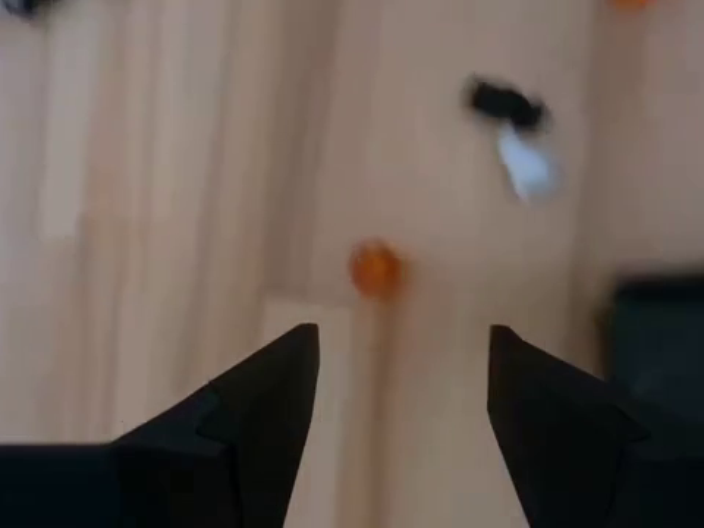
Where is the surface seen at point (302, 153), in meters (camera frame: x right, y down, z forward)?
(-0.022, -0.050, 0.214)

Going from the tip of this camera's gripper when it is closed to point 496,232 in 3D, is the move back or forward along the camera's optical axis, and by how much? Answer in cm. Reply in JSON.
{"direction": "forward", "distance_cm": 9.1}

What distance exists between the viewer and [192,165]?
8.73 inches

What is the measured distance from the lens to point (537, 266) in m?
0.198

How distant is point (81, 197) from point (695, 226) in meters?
0.274

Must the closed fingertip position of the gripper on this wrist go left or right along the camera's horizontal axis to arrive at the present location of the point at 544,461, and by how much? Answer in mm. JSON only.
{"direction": "right", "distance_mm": 20}

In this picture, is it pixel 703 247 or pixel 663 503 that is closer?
pixel 663 503

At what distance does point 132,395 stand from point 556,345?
0.194 m

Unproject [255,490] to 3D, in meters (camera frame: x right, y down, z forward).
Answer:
(-0.013, 0.032, 0.066)

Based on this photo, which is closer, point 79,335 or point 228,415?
point 228,415

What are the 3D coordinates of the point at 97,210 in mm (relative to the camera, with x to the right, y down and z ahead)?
(-122, -26, 229)

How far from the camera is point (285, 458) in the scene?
8.0cm

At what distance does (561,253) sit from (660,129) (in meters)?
0.064

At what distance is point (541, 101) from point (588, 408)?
165 mm

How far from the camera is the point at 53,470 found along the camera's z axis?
35mm

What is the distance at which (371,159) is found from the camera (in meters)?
0.209

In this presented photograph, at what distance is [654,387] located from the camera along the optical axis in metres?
0.190

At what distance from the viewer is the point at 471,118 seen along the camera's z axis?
202 millimetres

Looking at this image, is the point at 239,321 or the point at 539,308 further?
the point at 239,321

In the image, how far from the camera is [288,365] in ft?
0.266

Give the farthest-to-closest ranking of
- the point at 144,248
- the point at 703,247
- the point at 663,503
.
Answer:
the point at 144,248
the point at 703,247
the point at 663,503

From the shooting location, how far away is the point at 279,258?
21.5cm

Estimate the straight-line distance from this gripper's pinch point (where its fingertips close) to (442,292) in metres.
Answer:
0.099

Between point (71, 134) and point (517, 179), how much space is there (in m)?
0.210

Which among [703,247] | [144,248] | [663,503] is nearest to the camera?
[663,503]

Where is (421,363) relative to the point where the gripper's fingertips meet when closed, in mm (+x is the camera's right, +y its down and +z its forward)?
(18, 23, 96)

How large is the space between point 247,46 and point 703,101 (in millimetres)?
195
